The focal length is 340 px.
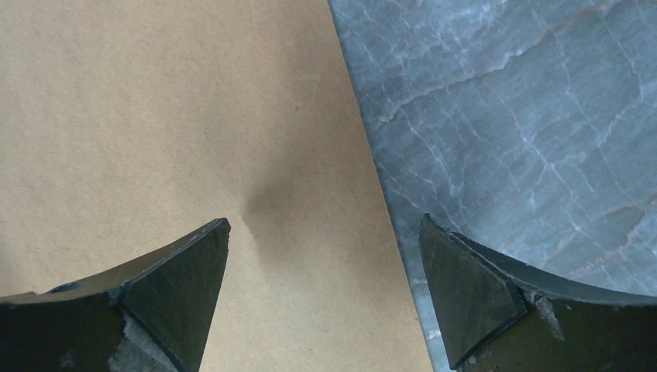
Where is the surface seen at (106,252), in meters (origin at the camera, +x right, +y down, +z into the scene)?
(-0.123, 0.036, 0.185)

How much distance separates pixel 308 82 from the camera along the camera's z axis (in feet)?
0.500

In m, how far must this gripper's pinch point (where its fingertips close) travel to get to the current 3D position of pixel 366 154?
0.037

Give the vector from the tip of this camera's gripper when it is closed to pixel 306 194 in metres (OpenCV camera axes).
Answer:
(-0.008, -0.013, 0.011)

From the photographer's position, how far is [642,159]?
0.134 meters

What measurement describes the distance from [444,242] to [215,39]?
0.134 metres

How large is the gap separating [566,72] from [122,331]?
17.3 centimetres

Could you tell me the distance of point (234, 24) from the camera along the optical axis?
0.154 meters

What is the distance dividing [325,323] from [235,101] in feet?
0.387

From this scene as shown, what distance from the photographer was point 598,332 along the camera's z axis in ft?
0.170

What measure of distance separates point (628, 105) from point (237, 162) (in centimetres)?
16.8

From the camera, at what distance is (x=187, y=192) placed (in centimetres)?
17.1

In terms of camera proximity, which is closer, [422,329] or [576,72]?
[576,72]

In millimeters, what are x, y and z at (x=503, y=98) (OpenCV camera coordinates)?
(74, -37, 140)

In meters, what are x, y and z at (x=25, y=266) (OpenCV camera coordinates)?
(-0.178, 0.047, 0.197)

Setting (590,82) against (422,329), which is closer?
(590,82)

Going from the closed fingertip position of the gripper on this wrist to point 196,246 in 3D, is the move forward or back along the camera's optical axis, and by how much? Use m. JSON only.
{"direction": "back", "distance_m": 0.039}

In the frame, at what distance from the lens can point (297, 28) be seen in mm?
150

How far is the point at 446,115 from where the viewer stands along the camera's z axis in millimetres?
144

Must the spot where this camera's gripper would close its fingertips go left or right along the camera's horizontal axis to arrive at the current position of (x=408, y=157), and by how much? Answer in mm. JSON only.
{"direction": "right", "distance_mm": 38}

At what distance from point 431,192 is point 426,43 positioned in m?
0.064

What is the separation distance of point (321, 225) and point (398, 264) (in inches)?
1.61

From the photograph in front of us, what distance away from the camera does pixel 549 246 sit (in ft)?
0.476

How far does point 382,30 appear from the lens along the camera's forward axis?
0.472 feet
